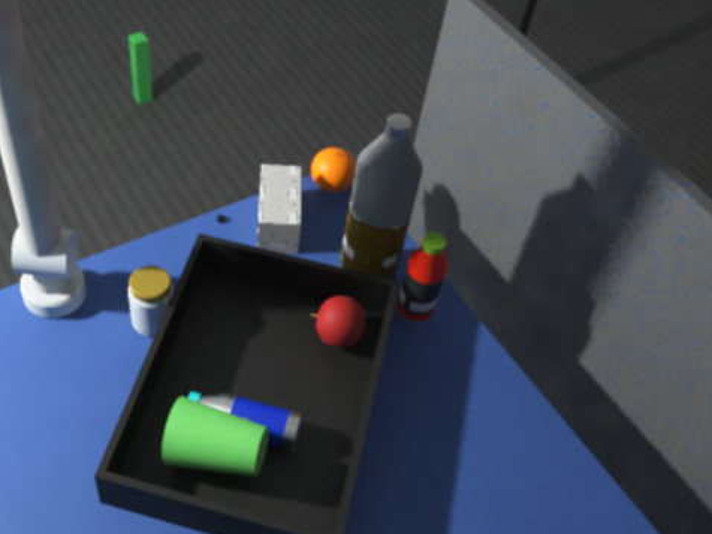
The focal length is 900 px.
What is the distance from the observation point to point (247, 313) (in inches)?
51.73

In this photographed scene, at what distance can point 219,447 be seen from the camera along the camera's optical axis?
3.564ft

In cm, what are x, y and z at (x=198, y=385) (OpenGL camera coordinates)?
(-21.7, -16.3, -122.8)

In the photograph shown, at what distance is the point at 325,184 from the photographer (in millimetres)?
1454

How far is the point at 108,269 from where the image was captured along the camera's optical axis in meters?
1.334

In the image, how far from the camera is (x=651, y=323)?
1.291 meters

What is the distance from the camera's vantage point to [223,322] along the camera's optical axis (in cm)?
129.9

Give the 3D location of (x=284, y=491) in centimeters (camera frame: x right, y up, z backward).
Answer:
(-9.1, -28.5, -115.0)

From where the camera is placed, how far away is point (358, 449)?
1120 mm

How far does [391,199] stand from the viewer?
3.945 feet

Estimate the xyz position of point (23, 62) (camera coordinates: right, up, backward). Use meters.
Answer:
(-0.364, 0.225, -0.952)

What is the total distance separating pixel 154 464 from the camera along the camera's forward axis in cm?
114.7

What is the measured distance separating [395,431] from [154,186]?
1681 millimetres
